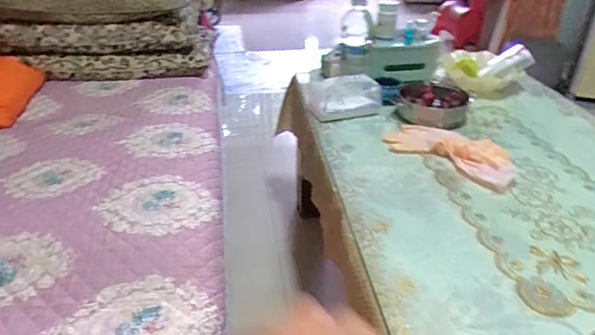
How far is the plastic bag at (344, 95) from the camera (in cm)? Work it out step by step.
Opposite edges: (307, 100), (381, 89)
True size ≈ 18.0 cm
Apparent size = √((381 - 307)² + (100 - 89)²) = 75 px
Focal length ≈ 440 px
Depth = focal length × true size / apparent size = 440 × 18.0 / 75 = 105.6 cm
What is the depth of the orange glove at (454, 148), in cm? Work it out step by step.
Opposite edges: (387, 132), (513, 181)
True size ≈ 27.8 cm
Apparent size = √((513 - 387)² + (181 - 132)²) = 135 px
Depth = focal length × true size / apparent size = 440 × 27.8 / 135 = 90.6 cm
